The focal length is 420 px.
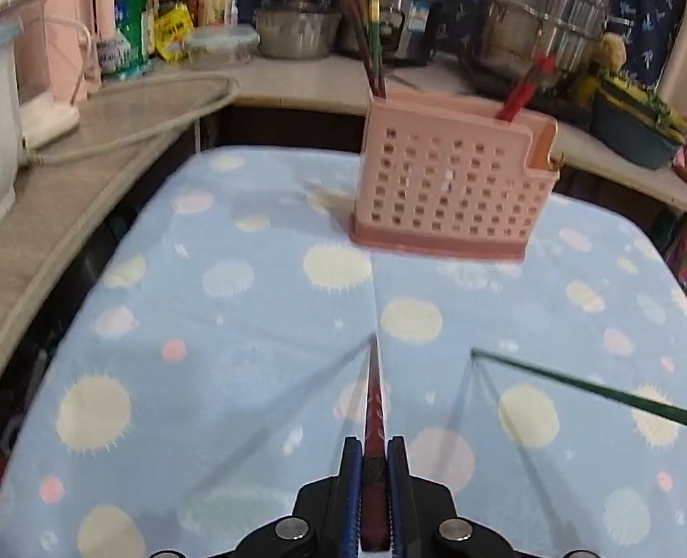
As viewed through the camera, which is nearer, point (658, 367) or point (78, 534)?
point (78, 534)

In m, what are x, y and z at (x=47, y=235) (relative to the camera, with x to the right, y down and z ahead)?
(-0.248, -0.046, 0.283)

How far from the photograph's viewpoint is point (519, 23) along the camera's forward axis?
26.46 inches

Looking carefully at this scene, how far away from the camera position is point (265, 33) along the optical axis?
30.23 inches

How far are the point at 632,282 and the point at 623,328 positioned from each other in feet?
0.344

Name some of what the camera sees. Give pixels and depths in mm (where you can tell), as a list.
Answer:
- dark red chopstick (374,395)
- green chopstick (588,385)
- pink perforated utensil holder (443,187): 360 mm
- counter (305,79): 705 mm
- light blue spotted cloth (238,321): 317 mm

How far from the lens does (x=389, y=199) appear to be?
37.0cm

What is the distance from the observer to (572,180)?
2.558ft

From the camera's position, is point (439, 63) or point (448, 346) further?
point (439, 63)

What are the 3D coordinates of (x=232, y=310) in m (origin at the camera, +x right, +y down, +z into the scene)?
(-0.090, 0.024, 0.325)

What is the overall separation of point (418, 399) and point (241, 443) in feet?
0.411

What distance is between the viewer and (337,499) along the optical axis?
8.0cm

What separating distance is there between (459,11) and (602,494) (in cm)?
122.5

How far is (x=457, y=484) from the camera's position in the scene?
0.232m

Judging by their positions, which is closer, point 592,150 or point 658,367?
point 658,367

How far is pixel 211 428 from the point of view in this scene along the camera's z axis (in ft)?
0.816

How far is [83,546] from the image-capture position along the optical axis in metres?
0.175

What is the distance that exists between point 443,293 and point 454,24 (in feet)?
3.434
